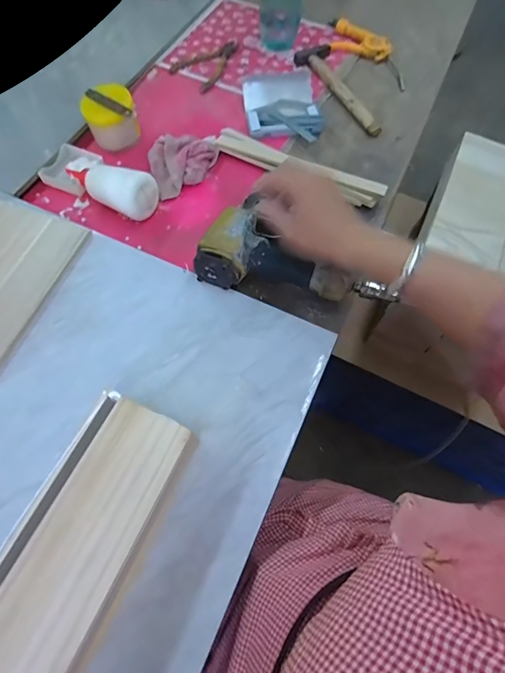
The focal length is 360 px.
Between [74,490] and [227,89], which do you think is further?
[227,89]

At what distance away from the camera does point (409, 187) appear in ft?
5.458

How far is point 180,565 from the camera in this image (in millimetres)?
344

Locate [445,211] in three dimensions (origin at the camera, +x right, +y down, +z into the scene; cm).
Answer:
(27.5, -17.9, 51.0)

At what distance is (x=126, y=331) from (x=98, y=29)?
65.1 cm

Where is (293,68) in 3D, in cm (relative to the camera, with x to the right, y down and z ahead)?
(8.0, -52.5, 70.0)

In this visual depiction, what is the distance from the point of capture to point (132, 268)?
0.475 m

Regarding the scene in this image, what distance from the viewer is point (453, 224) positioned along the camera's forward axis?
505mm

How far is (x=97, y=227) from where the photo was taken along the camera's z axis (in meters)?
0.533

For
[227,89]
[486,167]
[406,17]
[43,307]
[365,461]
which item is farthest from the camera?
[365,461]

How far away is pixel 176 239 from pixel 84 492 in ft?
1.151

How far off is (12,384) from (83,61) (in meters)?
0.601

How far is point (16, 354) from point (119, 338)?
122 mm

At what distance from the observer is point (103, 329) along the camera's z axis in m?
0.437

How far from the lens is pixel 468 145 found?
0.576 meters

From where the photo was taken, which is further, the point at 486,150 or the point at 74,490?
the point at 486,150

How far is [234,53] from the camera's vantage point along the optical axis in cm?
69.9

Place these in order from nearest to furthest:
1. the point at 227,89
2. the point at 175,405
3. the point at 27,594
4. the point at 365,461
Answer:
the point at 27,594, the point at 175,405, the point at 227,89, the point at 365,461

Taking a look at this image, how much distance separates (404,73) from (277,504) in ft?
2.627

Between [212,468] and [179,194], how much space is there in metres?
0.409

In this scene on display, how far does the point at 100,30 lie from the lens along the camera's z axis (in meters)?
0.685

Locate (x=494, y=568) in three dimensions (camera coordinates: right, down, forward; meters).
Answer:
(0.128, 0.123, 0.189)

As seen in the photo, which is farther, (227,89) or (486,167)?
(227,89)
